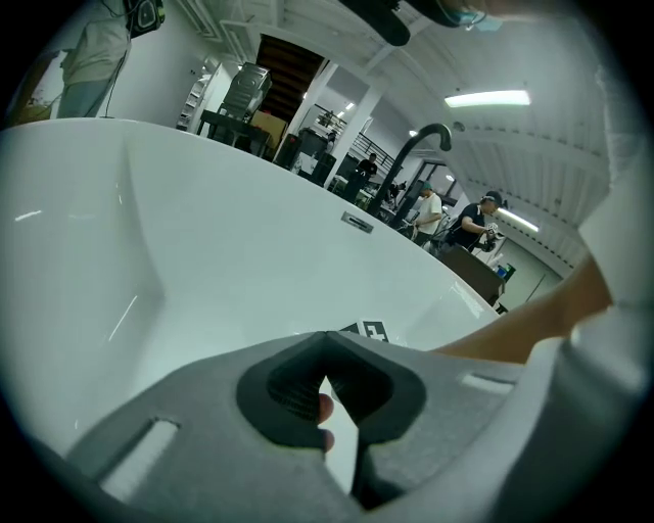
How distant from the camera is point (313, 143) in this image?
2.397 metres

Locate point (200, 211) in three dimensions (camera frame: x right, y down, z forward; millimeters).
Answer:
(-310, -119, 318)

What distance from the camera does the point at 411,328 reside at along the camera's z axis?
75.0 cm

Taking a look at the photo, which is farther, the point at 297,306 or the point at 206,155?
the point at 297,306

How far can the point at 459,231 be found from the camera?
47.90 inches

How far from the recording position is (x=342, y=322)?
60.1cm

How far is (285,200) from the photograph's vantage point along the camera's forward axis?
1.206 ft

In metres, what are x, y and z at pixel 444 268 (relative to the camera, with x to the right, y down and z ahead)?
(0.600, 0.046, 0.661)

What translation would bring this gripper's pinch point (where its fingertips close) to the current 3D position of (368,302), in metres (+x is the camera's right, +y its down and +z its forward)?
(0.168, 0.123, 0.483)

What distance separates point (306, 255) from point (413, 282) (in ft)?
1.619

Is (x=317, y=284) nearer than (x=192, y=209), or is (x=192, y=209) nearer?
(x=192, y=209)

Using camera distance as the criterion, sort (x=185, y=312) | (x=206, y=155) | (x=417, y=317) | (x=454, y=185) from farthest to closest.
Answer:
(x=454, y=185)
(x=417, y=317)
(x=185, y=312)
(x=206, y=155)

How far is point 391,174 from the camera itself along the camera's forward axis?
40.6cm

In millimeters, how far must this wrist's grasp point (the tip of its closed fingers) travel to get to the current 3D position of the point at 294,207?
339

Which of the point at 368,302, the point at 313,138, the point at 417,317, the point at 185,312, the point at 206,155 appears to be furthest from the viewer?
the point at 313,138

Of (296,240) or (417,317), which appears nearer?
(296,240)

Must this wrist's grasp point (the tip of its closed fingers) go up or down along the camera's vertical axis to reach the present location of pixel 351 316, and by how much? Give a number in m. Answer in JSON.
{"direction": "down", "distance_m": 0.179}

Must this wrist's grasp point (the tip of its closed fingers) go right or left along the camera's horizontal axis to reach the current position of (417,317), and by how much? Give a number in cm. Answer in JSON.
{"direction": "right", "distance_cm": 50.2}

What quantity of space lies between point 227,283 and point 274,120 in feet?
8.965

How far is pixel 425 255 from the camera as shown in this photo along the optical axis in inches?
23.02

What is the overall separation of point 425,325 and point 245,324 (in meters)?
0.877

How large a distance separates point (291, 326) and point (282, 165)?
1.719 ft

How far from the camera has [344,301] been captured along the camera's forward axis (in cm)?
55.9

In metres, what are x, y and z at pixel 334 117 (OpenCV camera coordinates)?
(0.526, -7.243, 6.257)

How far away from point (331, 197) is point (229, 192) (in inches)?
10.18

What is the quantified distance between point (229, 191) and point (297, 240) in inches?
8.51

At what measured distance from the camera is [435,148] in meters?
2.670
